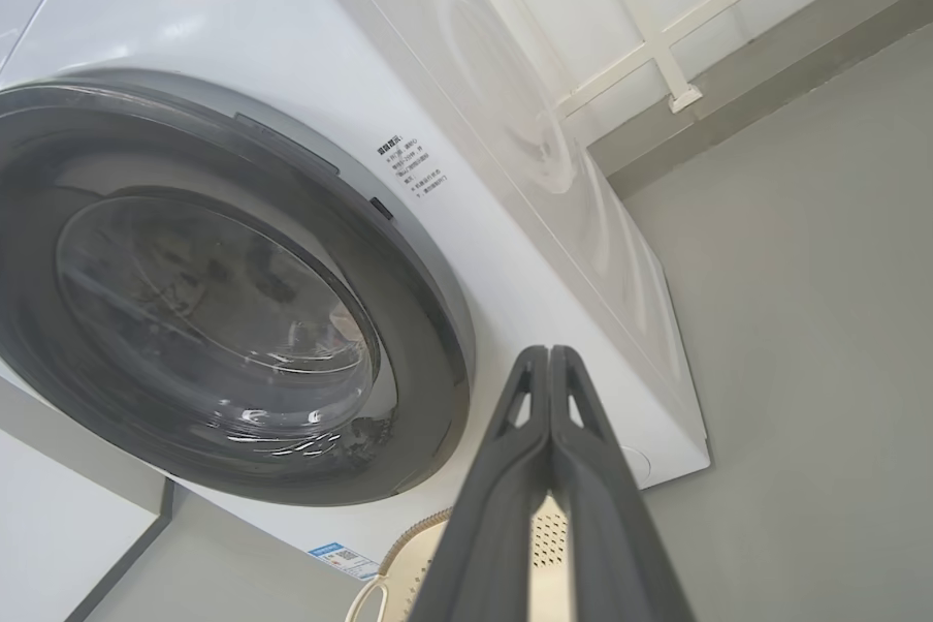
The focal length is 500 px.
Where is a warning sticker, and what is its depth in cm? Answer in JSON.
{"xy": [414, 166], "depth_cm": 35.2}
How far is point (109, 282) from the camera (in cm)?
46.1
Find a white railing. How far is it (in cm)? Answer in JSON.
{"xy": [666, 34], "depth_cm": 96.2}
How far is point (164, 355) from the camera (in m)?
0.521
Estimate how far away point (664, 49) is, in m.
0.973
